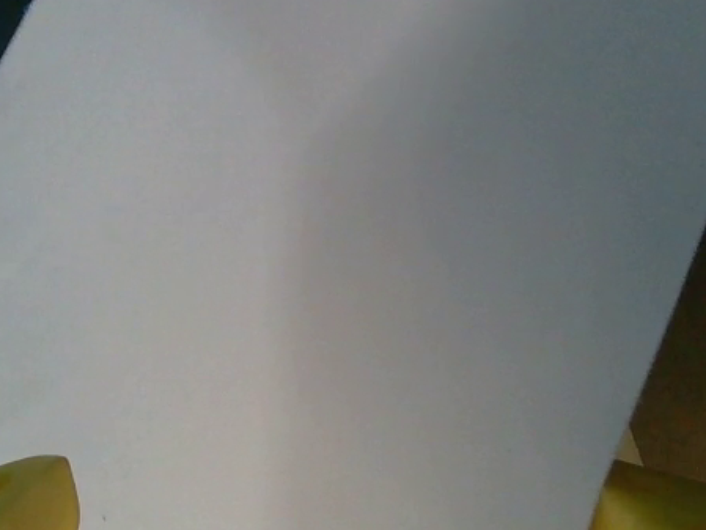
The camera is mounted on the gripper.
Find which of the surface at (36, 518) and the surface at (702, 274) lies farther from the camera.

The surface at (702, 274)

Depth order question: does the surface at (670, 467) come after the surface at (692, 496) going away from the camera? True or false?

True

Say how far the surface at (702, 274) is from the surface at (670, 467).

36 mm

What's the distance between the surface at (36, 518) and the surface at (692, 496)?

85 mm

